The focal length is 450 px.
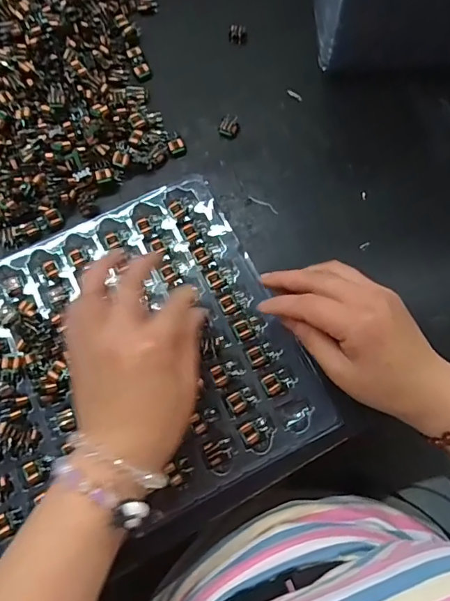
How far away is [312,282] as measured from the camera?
0.31 m

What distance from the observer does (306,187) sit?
1.330 ft

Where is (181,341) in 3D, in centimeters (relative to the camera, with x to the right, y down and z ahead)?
(-2.7, 2.6, 28.4)

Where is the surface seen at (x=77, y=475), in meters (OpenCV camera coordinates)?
(-0.081, 0.096, 0.250)

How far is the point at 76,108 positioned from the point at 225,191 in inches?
6.02

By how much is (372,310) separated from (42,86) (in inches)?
13.47

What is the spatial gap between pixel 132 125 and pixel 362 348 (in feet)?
0.94

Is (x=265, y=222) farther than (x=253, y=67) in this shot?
No

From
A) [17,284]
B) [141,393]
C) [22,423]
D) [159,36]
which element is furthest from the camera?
[159,36]

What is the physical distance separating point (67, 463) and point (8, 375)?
116 millimetres

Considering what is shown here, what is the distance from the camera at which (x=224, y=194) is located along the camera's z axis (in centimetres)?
40.5

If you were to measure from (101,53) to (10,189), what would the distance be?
6.32 inches

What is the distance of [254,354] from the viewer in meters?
0.35

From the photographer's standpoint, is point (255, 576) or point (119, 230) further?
point (119, 230)

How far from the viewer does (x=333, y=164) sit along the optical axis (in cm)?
41.2

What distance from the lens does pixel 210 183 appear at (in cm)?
40.8

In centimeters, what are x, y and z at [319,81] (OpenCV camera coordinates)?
(9.1, -21.0, 43.5)

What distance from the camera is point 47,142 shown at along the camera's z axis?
38.7 centimetres

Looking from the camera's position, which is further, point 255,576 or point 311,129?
point 311,129

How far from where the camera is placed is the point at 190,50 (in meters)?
0.46

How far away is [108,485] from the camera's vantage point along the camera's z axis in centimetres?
24.5

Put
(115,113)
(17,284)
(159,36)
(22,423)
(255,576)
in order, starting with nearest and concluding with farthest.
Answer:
(255,576) < (22,423) < (17,284) < (115,113) < (159,36)

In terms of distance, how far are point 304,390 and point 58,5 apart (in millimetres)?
412
